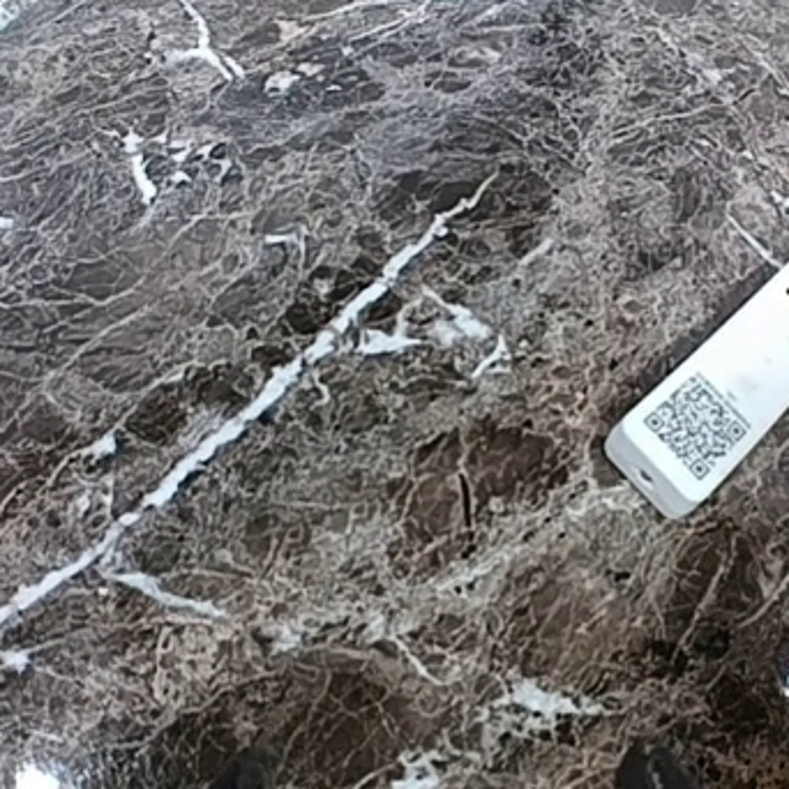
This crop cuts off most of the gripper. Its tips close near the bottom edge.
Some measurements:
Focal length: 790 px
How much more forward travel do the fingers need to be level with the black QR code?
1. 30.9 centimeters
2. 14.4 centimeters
2

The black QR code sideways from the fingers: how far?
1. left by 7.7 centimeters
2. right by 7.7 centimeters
2

